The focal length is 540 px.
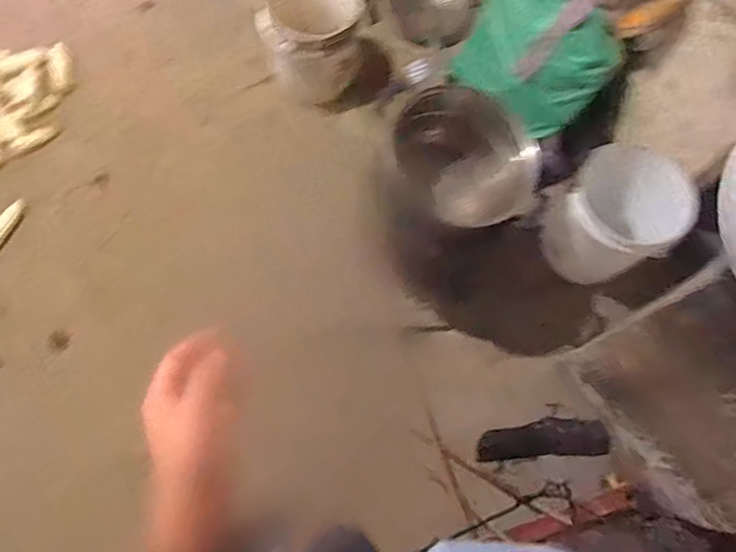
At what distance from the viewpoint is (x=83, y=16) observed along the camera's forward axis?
164.1 cm

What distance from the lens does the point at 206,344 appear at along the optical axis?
166.6 cm

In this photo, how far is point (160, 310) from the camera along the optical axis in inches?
65.09

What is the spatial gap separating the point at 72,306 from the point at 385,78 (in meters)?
1.167

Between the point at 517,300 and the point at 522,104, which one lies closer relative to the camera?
the point at 522,104

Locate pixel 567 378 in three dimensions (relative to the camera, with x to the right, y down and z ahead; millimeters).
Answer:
(495, 255, 1352)

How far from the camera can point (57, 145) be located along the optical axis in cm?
158.1

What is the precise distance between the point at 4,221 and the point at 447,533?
1.427 m

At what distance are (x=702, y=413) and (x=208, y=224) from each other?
54.77 inches

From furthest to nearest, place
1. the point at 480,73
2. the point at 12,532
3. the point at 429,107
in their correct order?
the point at 480,73, the point at 12,532, the point at 429,107

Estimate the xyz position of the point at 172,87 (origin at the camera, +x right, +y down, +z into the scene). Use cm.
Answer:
(-63.4, -61.1, 174.7)

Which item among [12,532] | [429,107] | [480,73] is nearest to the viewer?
[429,107]

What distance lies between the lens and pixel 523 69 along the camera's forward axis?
4.833 feet

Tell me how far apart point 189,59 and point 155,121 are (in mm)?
284

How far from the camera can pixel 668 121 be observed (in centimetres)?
141.5

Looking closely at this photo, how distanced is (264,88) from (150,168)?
43.2 centimetres

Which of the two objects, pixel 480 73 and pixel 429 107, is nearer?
pixel 429 107

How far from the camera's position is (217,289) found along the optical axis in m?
1.717

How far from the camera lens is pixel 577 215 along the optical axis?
132.1cm

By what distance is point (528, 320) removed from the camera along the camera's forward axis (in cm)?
181.3

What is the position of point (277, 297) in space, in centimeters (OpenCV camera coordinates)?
(-29.3, 7.1, 176.2)

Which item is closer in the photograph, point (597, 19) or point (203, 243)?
point (597, 19)

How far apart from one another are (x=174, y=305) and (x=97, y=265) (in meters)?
0.247
